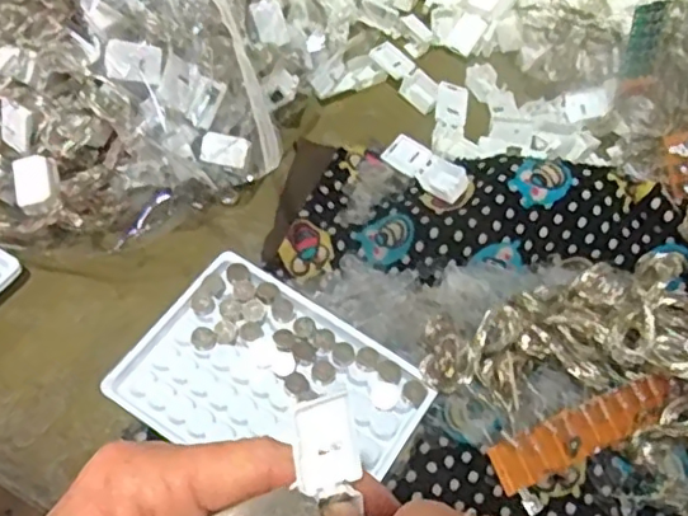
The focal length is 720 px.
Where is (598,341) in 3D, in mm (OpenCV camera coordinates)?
(120, 39, 341)

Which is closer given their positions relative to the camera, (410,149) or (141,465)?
(141,465)

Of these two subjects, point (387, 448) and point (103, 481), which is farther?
point (387, 448)

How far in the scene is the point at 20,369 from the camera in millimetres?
348

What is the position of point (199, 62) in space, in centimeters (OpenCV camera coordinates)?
(-7.6, -10.3, 38.3)

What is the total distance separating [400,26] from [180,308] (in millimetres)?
266

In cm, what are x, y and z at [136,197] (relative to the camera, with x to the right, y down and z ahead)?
(-10.7, -3.1, 37.4)

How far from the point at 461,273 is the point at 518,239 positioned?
3.6 cm

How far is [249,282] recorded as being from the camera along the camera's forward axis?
1.200 feet

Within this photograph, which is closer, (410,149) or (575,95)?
(410,149)

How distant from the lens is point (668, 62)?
0.444 meters

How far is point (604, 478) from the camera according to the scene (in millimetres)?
335

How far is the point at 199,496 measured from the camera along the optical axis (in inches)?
8.19

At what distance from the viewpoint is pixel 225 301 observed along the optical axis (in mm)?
359

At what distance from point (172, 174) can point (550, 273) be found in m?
0.208

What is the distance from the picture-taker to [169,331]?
0.352 m

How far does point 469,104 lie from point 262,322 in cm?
20.8

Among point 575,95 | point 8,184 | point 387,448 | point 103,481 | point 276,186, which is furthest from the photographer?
point 575,95

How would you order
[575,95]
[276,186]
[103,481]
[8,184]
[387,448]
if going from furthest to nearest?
[575,95], [276,186], [8,184], [387,448], [103,481]

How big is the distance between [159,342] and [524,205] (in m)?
0.202

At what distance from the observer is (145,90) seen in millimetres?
371

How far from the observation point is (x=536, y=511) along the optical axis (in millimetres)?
319

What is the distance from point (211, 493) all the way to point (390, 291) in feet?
0.608
